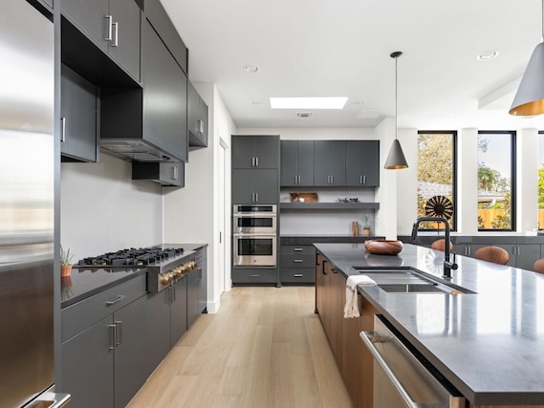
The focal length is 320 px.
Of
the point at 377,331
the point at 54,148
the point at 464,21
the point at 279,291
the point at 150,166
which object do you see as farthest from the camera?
the point at 279,291

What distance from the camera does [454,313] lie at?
1.16m

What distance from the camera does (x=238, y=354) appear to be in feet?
9.43

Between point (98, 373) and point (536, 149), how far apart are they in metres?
7.37

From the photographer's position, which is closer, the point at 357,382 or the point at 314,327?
the point at 357,382

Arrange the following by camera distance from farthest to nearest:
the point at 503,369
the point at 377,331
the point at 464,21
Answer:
1. the point at 464,21
2. the point at 377,331
3. the point at 503,369

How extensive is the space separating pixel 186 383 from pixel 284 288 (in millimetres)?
3161

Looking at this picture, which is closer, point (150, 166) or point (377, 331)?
point (377, 331)

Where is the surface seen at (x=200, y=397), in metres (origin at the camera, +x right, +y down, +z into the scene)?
(-0.48, 1.31, 2.20)

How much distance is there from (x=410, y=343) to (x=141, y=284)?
177cm

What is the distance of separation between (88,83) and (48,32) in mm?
1110

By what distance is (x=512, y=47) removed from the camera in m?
3.02

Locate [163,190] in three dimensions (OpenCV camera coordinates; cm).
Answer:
(-134, -17, 407)

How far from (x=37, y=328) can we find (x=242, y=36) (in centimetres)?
273

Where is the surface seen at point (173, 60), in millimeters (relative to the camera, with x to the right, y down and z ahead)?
(-850, -1242, 2823)

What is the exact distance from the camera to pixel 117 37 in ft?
6.04

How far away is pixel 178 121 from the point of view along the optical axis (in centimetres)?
297

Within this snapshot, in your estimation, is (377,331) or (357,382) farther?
(357,382)

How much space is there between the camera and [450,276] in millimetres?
1859

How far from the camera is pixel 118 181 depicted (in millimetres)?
2955

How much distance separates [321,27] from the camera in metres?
2.76

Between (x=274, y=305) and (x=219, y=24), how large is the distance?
11.0 feet

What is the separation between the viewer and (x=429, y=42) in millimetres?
2968
